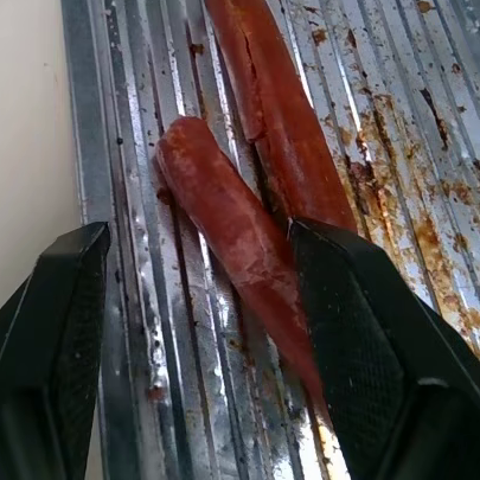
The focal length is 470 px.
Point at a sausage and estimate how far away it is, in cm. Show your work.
Location: (279, 121)
Edge pixels: (241, 120), (303, 93)
Size in the image = √((303 - 241)² + (120 - 93)²) = 68 px
Actual size ≈ 1.8 cm
Depth = focal length × actual size / size in the image = 470 × 1.8 / 68 = 12.4 cm
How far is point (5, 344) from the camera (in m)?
0.064
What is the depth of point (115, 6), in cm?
14.4
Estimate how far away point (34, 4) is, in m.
0.155
